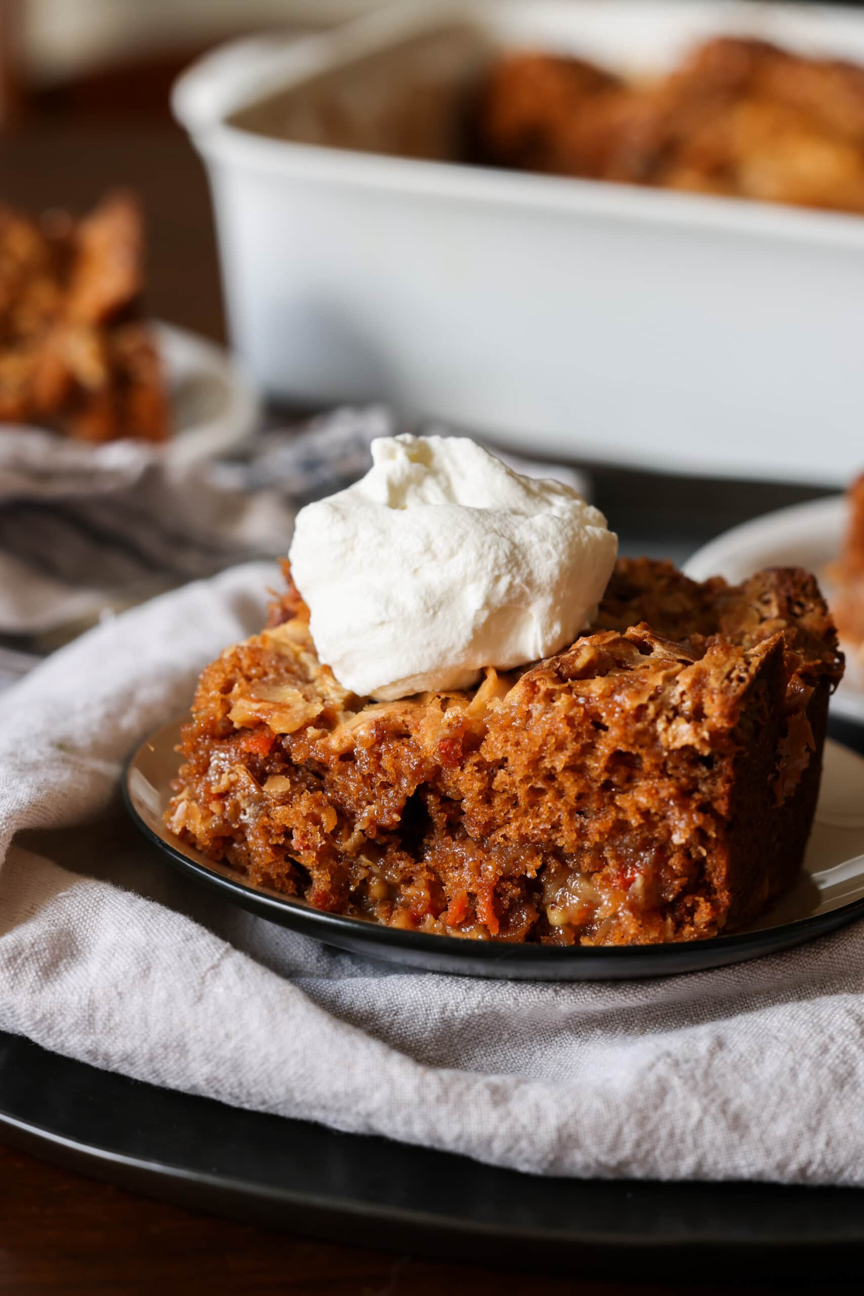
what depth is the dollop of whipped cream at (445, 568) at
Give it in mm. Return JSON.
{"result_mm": 339}
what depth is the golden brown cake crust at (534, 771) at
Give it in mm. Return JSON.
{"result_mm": 328}
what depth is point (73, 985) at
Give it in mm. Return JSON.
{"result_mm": 326}
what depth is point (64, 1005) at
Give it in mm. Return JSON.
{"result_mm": 323}
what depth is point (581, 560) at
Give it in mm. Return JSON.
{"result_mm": 345}
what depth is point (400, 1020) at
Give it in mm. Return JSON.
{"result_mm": 330}
